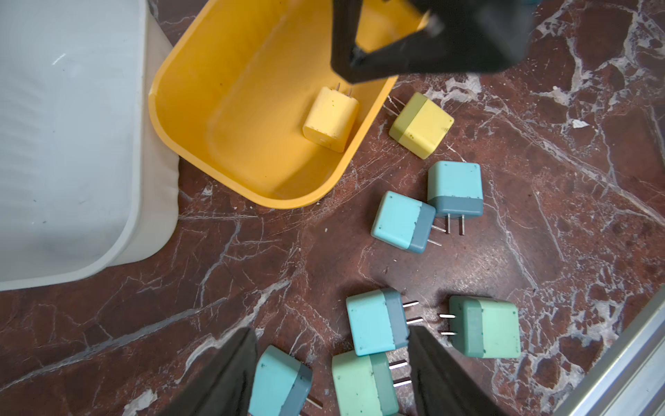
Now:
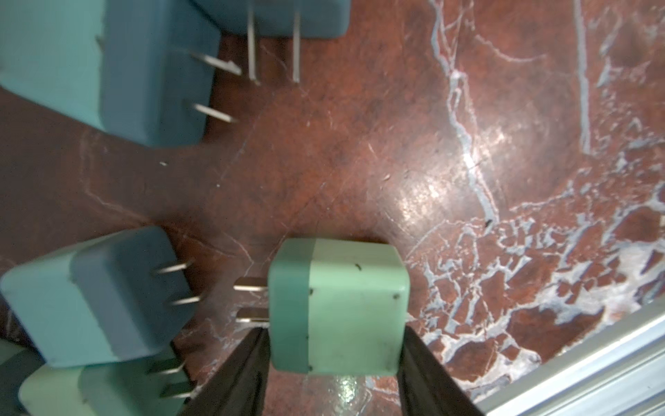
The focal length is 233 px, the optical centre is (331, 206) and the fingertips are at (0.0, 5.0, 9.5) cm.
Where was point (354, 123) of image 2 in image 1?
[473, 247]
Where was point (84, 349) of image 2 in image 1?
[378, 342]
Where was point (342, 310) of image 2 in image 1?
[493, 317]
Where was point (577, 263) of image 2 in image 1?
[579, 311]
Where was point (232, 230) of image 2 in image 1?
[422, 291]
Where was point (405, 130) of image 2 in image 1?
[492, 251]
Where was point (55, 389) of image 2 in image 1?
[357, 367]
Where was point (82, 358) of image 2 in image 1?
[376, 347]
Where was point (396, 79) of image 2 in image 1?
[487, 232]
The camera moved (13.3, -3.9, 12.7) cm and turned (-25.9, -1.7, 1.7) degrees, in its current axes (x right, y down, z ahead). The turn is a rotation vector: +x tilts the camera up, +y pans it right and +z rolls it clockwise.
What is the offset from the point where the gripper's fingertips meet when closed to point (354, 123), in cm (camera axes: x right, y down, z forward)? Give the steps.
In image 1: (473, 247)
Lens distortion: small
Without the rotation = (473, 247) rotated by (25.9, 1.7, -1.7) degrees = (487, 135)
Parallax in x = 487 − 354 = 133 px
Pixels from centre = 487 − 331 = 156 px
Depth = (focal length × move right − pixels from centre × move ahead) ÷ parallax = (233 × 13.3 − 156 × 12.7) ÷ 133 = (3098.9 − 1981.2) ÷ 133 = 1117.7 ÷ 133 = 8.4 cm
Right of the camera ≈ 0.8 cm
Down from the camera ≈ -2.8 cm
From the fingertips = (right, down, depth) − fingertips = (0.8, -2.8, 8.4) − (0.0, 5.0, 9.5) = (0.8, -7.8, -1.1) cm
If I closed now, would that point be between the fingertips? no
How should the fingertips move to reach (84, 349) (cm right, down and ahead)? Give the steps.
In image 1: (378, 342)
Lens distortion: small
Without the rotation = (378, 342) rotated by (25.9, 1.7, -1.7) degrees = (381, 223)
Parallax in x = 381 − 84 = 297 px
Pixels from centre = 381 − 331 = 50 px
Depth = (focal length × move right − pixels from centre × move ahead) ÷ parallax = (233 × 13.3 − 50 × 12.7) ÷ 297 = (3098.9 − 635) ÷ 297 = 2463.9 ÷ 297 = 8.3 cm
Right of the camera ≈ -8.8 cm
Down from the camera ≈ 4.8 cm
From the fingertips = (right, down, depth) − fingertips = (-8.8, 4.8, 8.3) − (0.0, 5.0, 9.5) = (-8.8, -0.2, -1.2) cm
If I closed now, would that point be between the fingertips? no
